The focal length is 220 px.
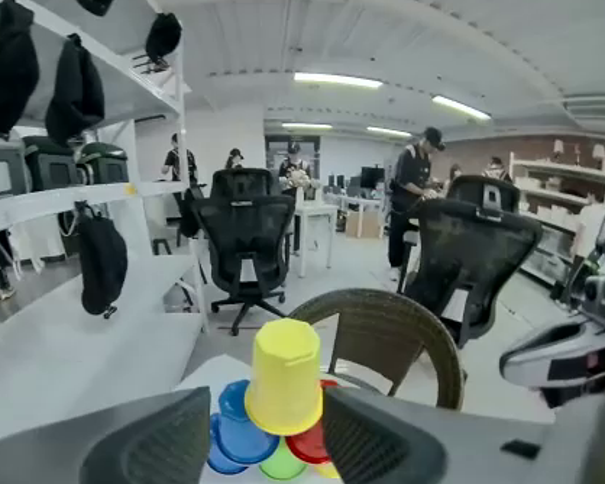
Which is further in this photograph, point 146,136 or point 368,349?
point 146,136

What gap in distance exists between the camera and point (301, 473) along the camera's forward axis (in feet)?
0.64

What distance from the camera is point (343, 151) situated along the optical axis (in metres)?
5.46

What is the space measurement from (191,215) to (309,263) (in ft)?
6.61

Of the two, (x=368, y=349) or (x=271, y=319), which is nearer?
(x=368, y=349)

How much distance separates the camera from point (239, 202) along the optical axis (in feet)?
3.30

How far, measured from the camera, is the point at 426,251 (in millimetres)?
982

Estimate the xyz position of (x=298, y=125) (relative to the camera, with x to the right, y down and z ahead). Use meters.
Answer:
(-0.028, -2.782, 5.061)

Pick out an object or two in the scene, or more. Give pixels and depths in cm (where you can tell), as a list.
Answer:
- red cup (309, 444): 17.2 cm
- green cup (278, 461): 18.2 cm
- top yellow cup (284, 376)

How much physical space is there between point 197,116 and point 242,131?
3.323 ft

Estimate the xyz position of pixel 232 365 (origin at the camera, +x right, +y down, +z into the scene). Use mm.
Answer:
(-135, 245, 372)

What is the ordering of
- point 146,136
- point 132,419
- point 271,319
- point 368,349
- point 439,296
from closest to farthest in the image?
point 132,419 → point 368,349 → point 439,296 → point 271,319 → point 146,136

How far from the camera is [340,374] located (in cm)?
71.2

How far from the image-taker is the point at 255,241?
1199 millimetres

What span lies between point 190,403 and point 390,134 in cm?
665.0

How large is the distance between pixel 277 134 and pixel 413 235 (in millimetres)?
4727

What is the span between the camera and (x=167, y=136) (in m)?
3.98

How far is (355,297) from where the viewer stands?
71.6cm
